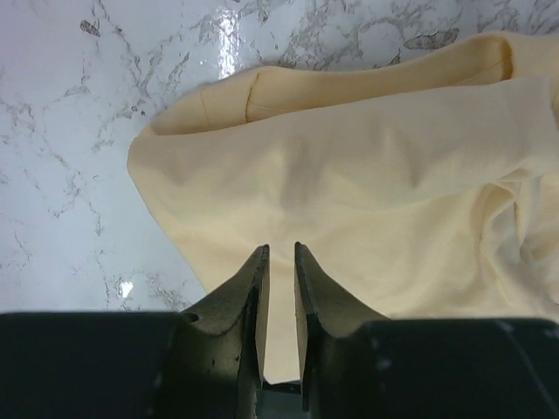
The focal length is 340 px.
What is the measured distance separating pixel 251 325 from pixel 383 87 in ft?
0.488

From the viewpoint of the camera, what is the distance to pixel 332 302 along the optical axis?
0.285 feet

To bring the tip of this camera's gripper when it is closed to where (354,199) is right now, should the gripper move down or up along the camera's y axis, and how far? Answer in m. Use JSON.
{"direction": "up", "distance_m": 0.024}

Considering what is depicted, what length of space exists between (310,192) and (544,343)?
12.7cm

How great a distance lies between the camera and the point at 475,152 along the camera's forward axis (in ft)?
0.432

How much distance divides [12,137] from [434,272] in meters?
0.282

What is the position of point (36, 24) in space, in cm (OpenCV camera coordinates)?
(-13.5, -10.1, 18.4)

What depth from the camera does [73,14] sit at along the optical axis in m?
0.180

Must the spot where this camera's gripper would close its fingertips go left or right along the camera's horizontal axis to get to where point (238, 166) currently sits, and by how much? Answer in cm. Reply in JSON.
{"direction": "left", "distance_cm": 2.0}

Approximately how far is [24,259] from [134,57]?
20.1 cm

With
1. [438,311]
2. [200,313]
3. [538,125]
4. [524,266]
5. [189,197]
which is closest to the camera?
[200,313]

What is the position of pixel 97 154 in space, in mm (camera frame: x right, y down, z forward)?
(-123, -37, 223)

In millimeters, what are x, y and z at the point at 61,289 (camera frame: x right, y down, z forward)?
(-193, 68, 294)

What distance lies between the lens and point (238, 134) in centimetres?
16.8

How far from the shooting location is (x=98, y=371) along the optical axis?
0.031 meters

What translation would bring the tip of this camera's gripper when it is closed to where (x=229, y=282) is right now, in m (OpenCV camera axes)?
(-0.015, 0.003, -0.047)

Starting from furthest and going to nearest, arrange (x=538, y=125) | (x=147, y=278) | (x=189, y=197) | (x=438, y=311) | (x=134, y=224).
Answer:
(x=147, y=278), (x=134, y=224), (x=438, y=311), (x=189, y=197), (x=538, y=125)

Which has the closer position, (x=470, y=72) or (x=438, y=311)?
(x=470, y=72)

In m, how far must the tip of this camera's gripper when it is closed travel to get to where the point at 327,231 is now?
0.056

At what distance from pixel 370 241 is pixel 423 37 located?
11.4 cm

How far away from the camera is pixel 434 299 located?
0.220 metres

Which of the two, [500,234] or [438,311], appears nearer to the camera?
[500,234]

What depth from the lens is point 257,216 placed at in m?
0.174

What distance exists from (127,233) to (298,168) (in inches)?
6.57

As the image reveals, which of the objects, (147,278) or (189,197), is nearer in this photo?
(189,197)

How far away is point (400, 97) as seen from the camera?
0.155 m

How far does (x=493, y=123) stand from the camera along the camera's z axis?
0.437 ft
